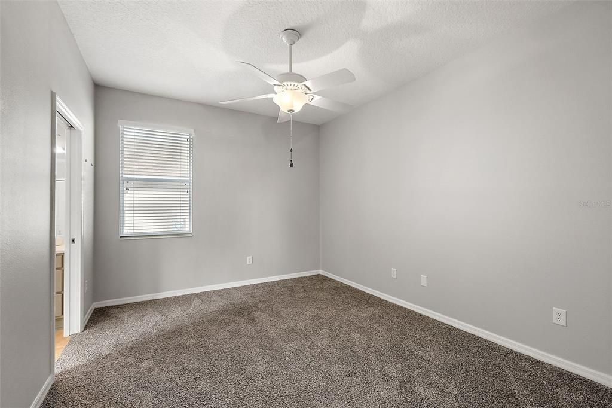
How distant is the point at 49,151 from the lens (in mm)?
1945

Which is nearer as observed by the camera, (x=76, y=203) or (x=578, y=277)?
(x=578, y=277)

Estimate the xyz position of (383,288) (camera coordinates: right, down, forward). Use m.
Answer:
(1.01, 1.11, 3.87)

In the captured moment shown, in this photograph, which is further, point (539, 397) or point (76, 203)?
point (76, 203)

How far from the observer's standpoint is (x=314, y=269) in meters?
5.14

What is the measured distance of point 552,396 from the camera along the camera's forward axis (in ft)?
6.09

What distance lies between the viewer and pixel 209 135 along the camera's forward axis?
13.8 feet

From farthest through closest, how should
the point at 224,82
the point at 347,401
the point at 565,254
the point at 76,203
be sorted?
1. the point at 224,82
2. the point at 76,203
3. the point at 565,254
4. the point at 347,401

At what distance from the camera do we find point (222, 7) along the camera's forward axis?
2156 mm

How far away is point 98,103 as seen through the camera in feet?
11.6

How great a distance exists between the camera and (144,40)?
2566 millimetres

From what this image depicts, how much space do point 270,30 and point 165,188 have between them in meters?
2.49

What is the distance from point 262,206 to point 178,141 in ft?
4.92

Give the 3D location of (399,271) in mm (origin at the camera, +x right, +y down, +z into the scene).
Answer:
(1145, 831, 3617)

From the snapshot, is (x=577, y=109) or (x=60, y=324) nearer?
(x=577, y=109)

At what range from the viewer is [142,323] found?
9.97 ft

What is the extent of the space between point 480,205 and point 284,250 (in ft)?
9.76

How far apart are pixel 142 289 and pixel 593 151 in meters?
4.66

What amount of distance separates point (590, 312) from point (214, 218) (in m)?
3.99

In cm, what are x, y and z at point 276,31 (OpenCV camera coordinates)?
(-25, -143, 245)

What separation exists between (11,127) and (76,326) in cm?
219

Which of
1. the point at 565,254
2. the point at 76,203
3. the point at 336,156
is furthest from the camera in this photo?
the point at 336,156

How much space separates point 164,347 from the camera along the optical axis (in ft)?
8.21
